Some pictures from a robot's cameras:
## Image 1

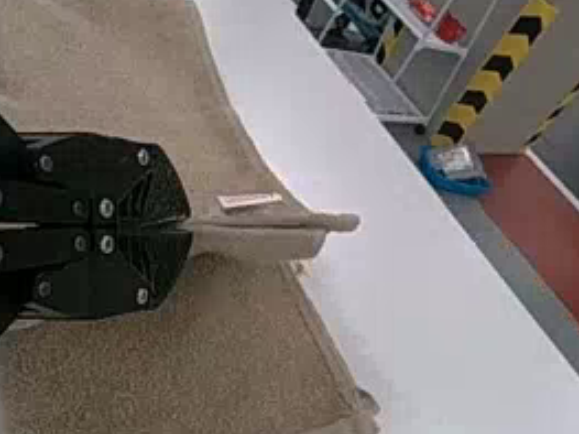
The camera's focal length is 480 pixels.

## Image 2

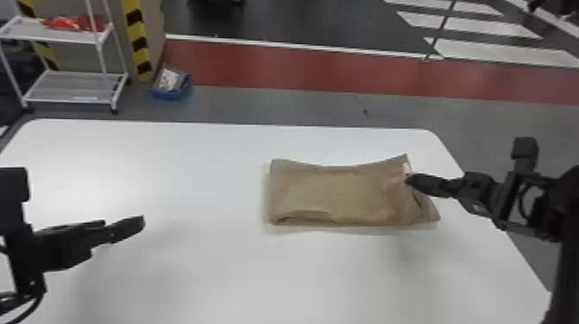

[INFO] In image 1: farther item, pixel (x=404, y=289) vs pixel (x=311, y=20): pixel (x=311, y=20)
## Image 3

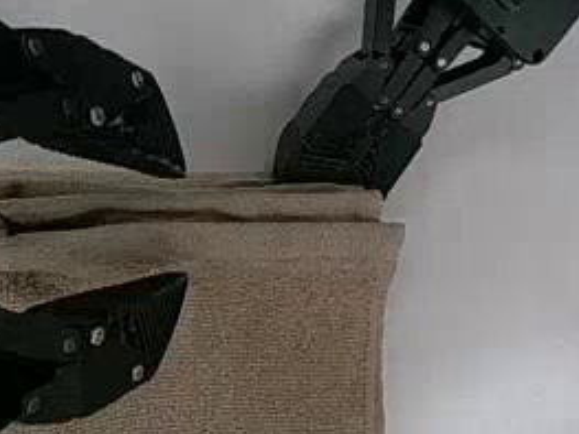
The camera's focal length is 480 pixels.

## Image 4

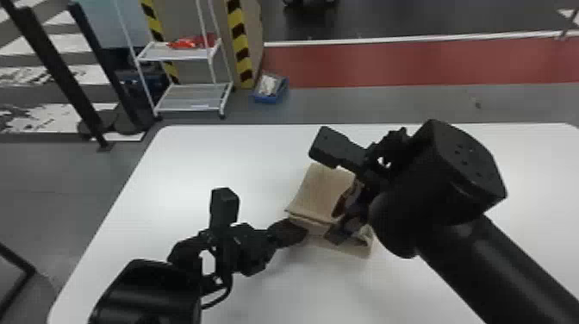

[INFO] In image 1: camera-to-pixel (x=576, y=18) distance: 1.97 m
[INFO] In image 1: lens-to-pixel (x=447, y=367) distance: 0.32 m
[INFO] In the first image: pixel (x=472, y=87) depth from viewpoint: 2.15 m
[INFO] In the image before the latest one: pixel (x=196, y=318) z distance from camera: 0.25 m
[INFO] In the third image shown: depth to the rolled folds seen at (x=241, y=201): 0.24 m
